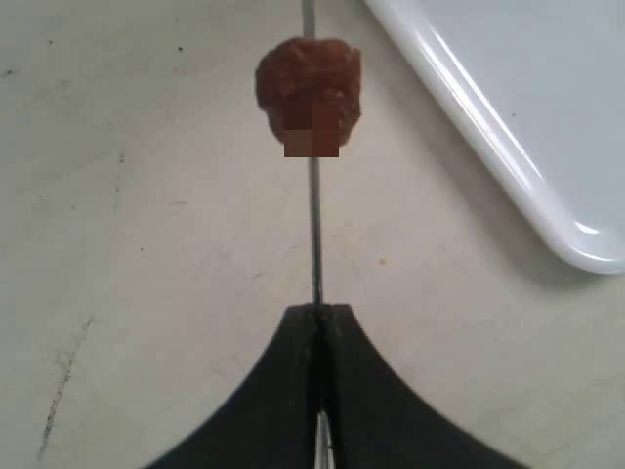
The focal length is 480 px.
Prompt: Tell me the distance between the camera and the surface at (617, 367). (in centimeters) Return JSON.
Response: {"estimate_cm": 20.6}

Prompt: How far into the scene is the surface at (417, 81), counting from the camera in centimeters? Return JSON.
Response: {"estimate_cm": 20.5}

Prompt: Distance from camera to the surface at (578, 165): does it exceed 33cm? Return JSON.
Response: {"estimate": false}

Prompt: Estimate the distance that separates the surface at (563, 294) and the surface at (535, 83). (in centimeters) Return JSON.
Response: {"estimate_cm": 9.0}

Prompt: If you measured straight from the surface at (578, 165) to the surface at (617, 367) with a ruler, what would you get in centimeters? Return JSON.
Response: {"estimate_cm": 8.8}

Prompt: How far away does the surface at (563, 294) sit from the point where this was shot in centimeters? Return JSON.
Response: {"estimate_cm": 20.6}

